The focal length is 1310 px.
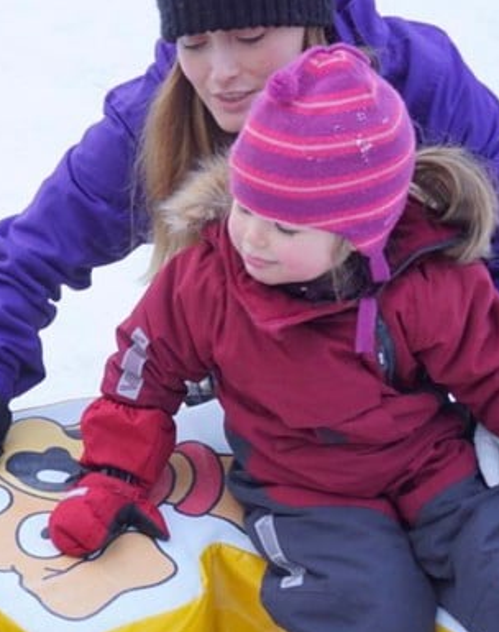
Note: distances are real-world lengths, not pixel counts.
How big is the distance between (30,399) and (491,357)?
120cm

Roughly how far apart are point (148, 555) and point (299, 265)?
454mm

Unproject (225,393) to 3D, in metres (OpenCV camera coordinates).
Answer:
(-0.03, 0.10, 1.66)

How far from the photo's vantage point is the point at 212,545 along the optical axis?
1675 mm

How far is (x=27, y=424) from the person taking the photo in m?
1.91

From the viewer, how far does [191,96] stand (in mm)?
1719

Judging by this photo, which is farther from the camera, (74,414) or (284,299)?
(74,414)

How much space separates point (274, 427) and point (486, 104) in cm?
56

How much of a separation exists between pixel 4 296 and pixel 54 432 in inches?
8.1

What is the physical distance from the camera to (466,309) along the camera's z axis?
1.51 m

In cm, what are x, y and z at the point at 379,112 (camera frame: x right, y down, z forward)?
(14, -21, 138)

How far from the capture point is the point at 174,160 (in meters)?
1.75

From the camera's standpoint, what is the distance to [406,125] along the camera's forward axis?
4.64 ft

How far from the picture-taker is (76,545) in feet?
5.33

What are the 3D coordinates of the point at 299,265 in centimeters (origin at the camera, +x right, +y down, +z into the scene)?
(5, -6, 143)

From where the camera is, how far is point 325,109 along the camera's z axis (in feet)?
4.45

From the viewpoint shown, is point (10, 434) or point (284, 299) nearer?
point (284, 299)

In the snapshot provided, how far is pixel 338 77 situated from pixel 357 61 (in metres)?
0.05

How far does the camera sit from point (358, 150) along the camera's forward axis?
1.36 metres

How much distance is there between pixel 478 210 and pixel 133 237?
1.92ft

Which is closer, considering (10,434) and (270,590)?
(270,590)
